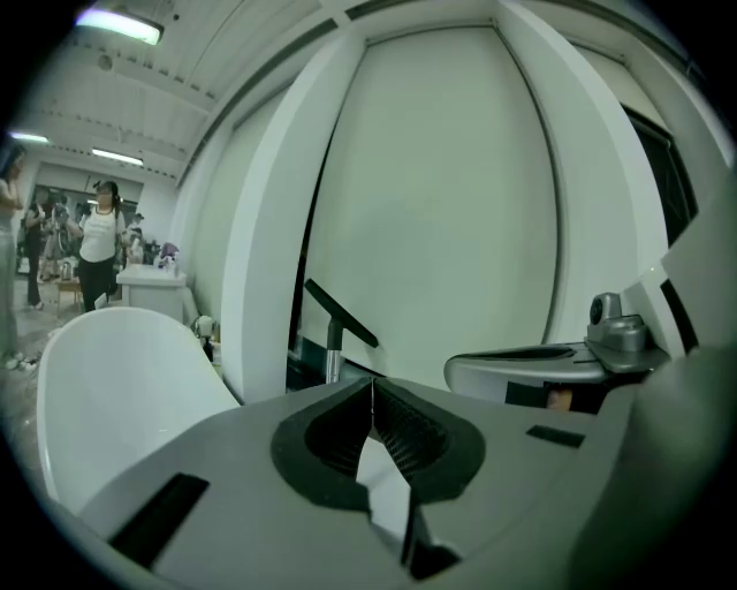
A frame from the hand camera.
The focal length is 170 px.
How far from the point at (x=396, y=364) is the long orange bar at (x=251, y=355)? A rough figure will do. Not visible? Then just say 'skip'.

skip

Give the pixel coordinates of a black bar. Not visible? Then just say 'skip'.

(x=341, y=315)

